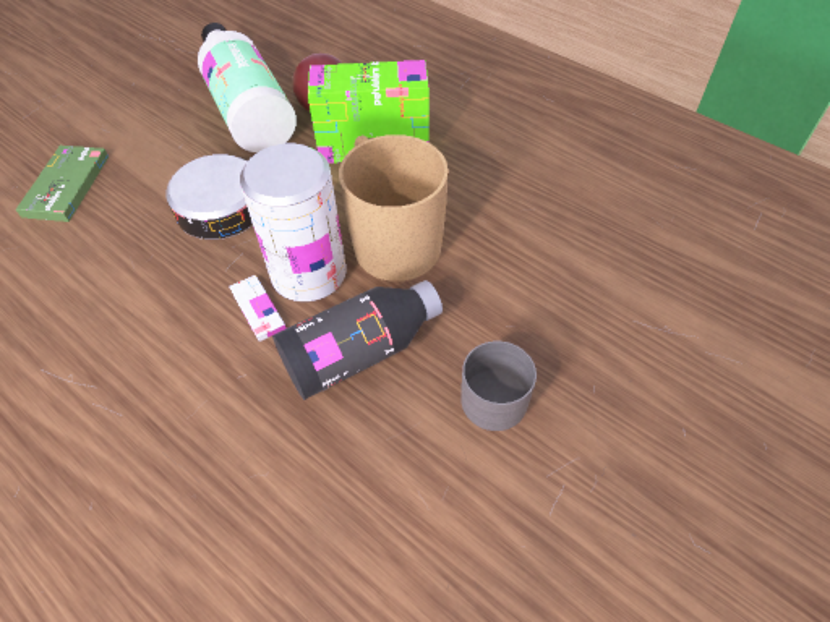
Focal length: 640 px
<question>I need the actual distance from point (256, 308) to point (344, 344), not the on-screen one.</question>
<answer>111 millimetres.</answer>
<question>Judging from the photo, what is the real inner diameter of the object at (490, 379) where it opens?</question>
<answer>50 millimetres.</answer>
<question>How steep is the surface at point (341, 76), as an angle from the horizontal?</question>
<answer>0°.</answer>
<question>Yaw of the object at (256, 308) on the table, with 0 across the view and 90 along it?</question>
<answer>59°.</answer>
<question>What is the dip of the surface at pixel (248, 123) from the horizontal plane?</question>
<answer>90°.</answer>
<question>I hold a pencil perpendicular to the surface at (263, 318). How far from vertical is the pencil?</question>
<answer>0°.</answer>
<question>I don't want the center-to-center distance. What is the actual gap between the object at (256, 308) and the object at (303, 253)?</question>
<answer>9 millimetres.</answer>
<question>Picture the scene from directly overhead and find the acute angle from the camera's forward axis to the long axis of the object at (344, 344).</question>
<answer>61°.</answer>
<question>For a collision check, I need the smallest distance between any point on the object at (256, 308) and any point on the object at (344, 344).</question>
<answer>29 millimetres.</answer>
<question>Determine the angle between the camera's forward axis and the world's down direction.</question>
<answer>36°.</answer>
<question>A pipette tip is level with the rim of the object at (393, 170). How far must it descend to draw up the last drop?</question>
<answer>87 millimetres.</answer>
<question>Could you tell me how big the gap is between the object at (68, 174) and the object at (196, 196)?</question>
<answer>97 millimetres.</answer>
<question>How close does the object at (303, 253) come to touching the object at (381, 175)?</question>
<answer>7 millimetres.</answer>
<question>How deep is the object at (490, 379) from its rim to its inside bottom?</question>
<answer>39 millimetres.</answer>
